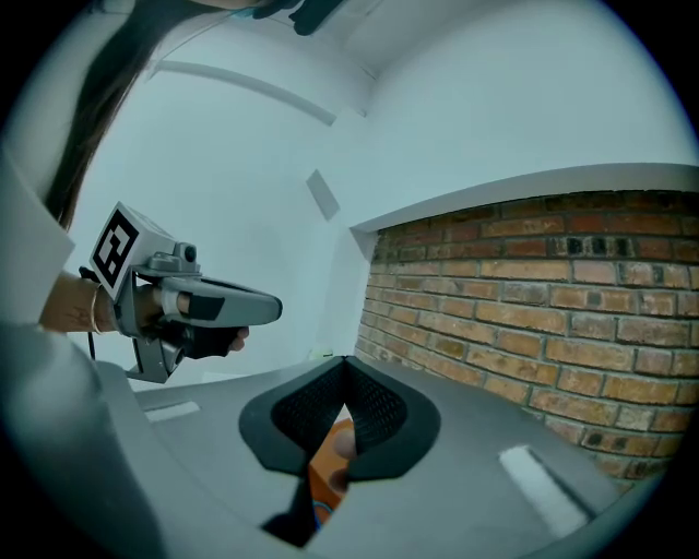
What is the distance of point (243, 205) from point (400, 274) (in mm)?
748

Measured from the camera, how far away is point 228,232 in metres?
0.609

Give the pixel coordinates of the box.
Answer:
(326,471)

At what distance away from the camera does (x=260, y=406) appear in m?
0.049

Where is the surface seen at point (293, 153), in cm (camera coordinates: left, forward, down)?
(29.9, 73.7, -65.9)

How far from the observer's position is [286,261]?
72.9 cm

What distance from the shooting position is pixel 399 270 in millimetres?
641

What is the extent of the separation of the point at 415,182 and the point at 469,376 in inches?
22.93

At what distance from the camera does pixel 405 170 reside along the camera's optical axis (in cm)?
49.6

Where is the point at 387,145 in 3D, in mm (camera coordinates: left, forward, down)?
(-169, 610, -581)

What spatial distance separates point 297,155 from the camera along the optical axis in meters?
0.748

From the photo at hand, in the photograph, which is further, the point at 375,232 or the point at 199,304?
the point at 375,232

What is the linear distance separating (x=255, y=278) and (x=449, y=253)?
0.759 metres

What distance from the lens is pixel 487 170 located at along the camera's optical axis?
0.899ft

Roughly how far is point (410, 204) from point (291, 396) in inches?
20.83

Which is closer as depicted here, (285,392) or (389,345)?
(285,392)

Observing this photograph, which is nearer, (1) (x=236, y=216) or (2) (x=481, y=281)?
(2) (x=481, y=281)

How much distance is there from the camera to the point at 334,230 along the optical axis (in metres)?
0.738
